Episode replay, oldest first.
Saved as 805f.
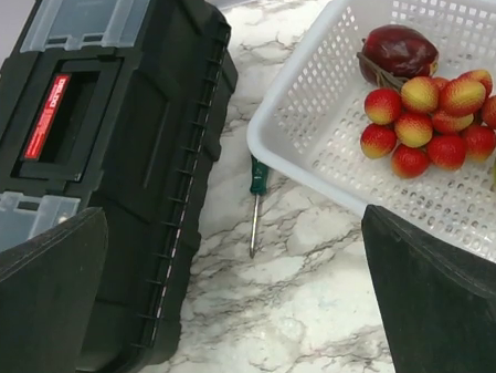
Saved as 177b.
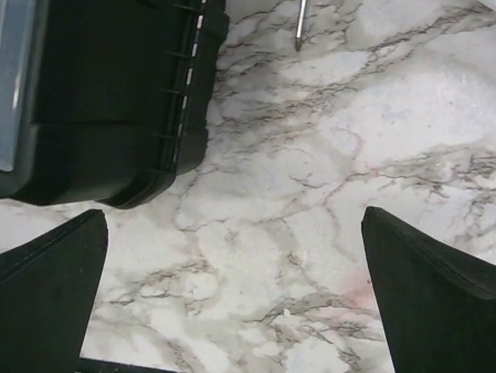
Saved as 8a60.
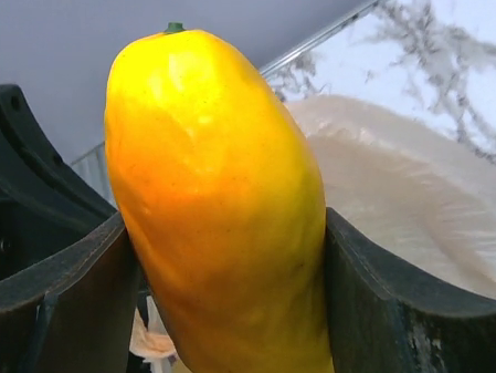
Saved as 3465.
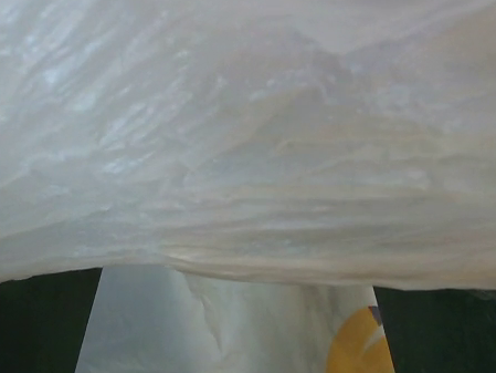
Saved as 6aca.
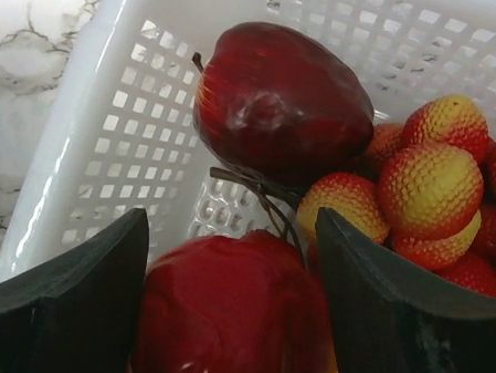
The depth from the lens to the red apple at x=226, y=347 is 4.9 in.
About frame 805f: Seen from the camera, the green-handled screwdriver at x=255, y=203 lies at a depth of 20.7 in.
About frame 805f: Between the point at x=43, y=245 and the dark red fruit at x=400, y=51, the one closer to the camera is the point at x=43, y=245.
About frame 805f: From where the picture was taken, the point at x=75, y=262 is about 4.8 in away.
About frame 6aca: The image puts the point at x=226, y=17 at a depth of 7.6 in.
